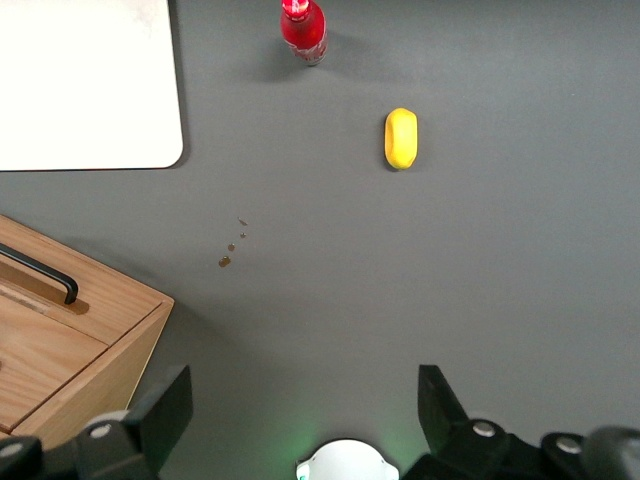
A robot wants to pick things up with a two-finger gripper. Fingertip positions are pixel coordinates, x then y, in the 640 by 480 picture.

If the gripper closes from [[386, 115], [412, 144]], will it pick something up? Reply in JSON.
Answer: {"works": false, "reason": "finger_hits_object"}

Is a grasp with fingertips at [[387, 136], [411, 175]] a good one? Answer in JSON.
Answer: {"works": false, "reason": "finger_hits_object"}

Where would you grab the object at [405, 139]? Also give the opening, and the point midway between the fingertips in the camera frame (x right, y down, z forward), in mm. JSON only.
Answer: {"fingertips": [[378, 140], [420, 139]], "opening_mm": 60, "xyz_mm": [106, -144, 550]}

